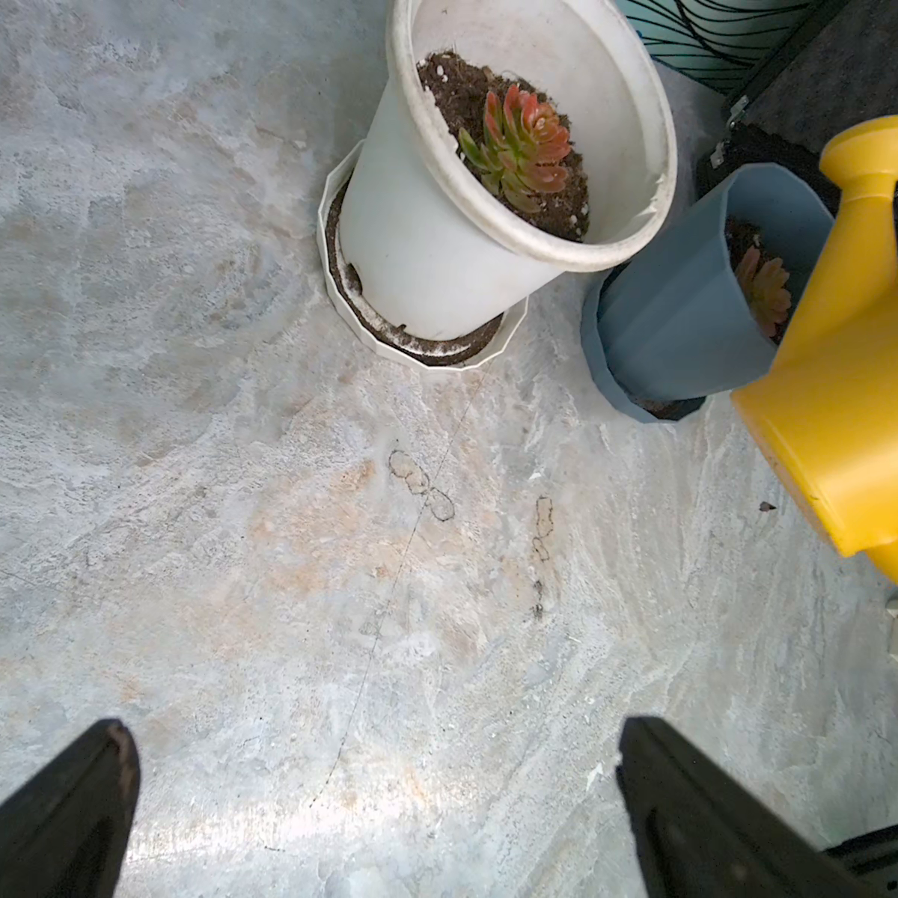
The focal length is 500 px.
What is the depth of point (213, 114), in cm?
32.9
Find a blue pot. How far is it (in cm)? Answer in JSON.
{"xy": [674, 341], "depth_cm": 35.5}
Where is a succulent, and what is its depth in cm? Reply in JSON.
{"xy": [519, 154], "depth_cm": 27.2}
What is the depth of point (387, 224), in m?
0.274
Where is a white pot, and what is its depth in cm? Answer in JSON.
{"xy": [444, 257], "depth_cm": 26.1}
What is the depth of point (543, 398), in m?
0.394
